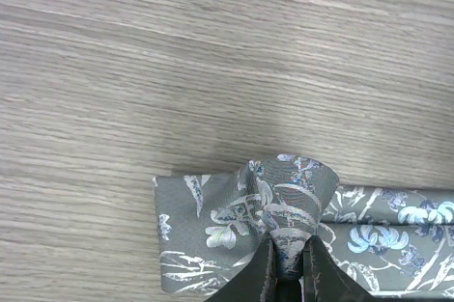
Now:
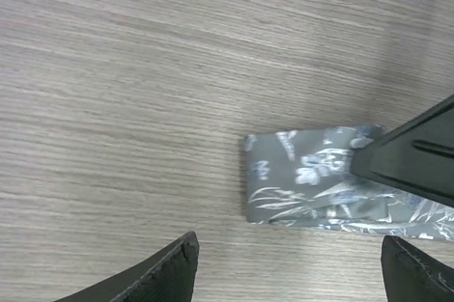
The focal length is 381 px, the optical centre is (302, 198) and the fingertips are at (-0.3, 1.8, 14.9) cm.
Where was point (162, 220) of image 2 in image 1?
[72, 281]
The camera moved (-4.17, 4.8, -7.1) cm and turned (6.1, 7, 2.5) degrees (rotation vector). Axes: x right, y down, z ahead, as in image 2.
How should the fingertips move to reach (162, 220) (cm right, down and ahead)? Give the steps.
Match in image 1: (72, 281)
Lens distortion: small
Without the rotation = (72, 281) rotated by (-6.1, -7, -2.5) degrees = (-1, 347)
Shift in x = -1 - 162 = -163 px
Pixels from centre = -1 - 302 = -303 px
Depth = (focal length * move right - pixels from centre * move ahead) / shift = (381 * (-4.17) - (-303) * (-7.1)) / (-163) = (-1588.77 - 2151.3) / (-163) = -3740.07 / (-163) = 22.9 cm
Right of the camera = (x - centre x) * depth / focal length = (162 - 302) * 22.9 / 381 = -8.4 cm
Down from the camera = (y - centre y) * depth / focal length = (220 - 198) * 22.9 / 381 = 1.3 cm
Offset = (right, down, depth) - fingertips = (-8.4, 1.3, 22.9) - (-0.3, 1.8, 14.9) = (-8.1, -0.5, 8.0) cm
Between the fingers? no
